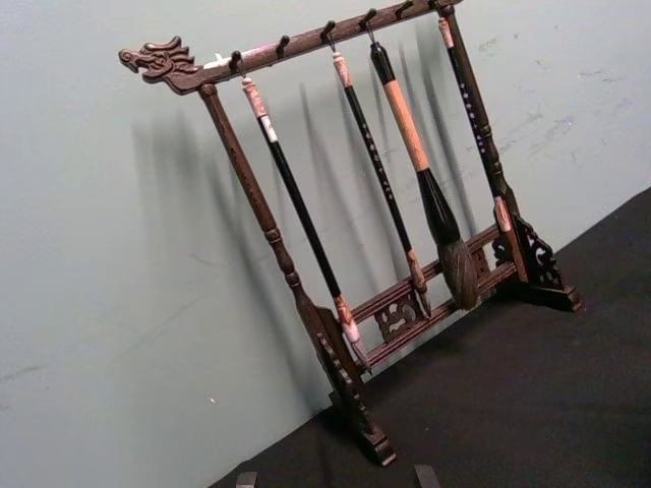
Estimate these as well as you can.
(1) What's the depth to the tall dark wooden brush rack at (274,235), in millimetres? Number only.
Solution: 380
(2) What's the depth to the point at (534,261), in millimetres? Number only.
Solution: 517
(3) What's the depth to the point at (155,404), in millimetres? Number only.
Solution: 468
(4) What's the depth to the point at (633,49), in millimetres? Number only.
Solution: 688
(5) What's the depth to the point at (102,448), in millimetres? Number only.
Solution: 456
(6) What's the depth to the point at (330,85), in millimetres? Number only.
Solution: 514
